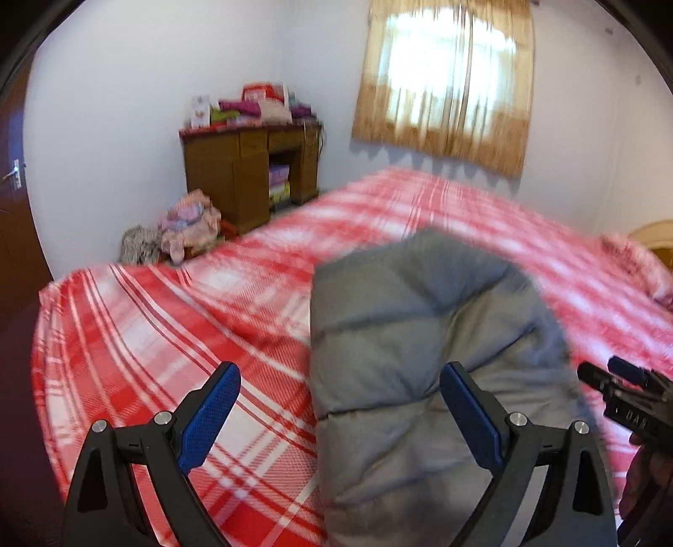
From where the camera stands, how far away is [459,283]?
202 millimetres

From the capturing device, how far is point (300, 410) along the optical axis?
0.21 m

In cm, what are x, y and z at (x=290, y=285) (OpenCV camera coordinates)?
(-6.3, -0.4, 33.9)

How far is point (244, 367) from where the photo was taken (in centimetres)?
23.5

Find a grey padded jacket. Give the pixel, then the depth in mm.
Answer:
(421, 345), 173 mm

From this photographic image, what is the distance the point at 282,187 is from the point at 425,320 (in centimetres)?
207.8

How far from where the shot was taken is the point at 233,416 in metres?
0.19

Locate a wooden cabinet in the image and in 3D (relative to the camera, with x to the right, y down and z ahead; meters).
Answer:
[253,177], at (-0.569, -0.740, 1.541)

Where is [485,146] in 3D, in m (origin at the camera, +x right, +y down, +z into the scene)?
(1.178, -1.144, 1.609)

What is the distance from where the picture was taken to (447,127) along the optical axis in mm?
1661

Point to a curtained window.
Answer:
(446, 80)

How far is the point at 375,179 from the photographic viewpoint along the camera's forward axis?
3.095ft

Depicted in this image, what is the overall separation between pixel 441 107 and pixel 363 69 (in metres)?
0.74

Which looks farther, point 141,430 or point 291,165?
point 291,165

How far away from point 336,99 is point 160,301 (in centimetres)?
239.2

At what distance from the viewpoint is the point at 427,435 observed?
0.412 ft

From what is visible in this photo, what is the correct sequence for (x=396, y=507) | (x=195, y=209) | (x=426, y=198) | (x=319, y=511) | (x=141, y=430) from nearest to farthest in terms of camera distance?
(x=141, y=430), (x=396, y=507), (x=319, y=511), (x=426, y=198), (x=195, y=209)

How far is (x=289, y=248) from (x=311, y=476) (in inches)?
13.33

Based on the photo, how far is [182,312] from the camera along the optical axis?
0.26 metres

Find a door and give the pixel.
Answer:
(13, 211)

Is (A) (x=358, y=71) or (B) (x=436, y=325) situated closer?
(B) (x=436, y=325)
